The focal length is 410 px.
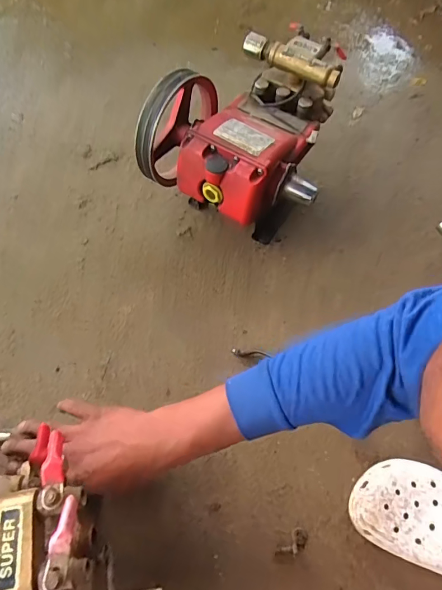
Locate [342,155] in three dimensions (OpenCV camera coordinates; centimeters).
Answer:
(26.3, -30.3, 88.2)

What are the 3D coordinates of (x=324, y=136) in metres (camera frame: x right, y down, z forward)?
(0.228, -0.349, 0.894)

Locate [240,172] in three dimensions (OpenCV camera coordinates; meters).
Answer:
(0.028, -0.174, 0.578)

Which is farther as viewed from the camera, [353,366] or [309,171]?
[309,171]

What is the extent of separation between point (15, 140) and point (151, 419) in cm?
73.4

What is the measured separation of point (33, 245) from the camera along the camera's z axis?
2.368 ft

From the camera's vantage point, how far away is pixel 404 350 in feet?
1.12

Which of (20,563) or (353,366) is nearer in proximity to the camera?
(20,563)

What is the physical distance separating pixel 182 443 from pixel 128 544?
20.2cm

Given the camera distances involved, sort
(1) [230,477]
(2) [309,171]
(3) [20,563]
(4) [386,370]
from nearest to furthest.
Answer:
(3) [20,563] → (4) [386,370] → (1) [230,477] → (2) [309,171]

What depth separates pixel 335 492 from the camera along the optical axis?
0.53 metres

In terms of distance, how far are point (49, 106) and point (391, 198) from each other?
764 millimetres

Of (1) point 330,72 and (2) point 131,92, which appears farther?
(2) point 131,92

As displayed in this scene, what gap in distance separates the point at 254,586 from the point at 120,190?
2.186 feet

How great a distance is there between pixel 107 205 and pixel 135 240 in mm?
104

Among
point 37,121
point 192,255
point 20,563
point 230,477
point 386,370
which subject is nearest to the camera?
point 20,563

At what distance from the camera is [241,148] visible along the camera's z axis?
58.9 centimetres

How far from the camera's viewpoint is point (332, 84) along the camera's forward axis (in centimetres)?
65.1

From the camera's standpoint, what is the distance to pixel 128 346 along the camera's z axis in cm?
62.3

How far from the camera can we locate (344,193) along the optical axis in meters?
0.79

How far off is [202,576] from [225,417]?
0.793 ft

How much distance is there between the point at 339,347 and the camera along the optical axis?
1.200 ft

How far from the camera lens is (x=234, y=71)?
0.96 meters
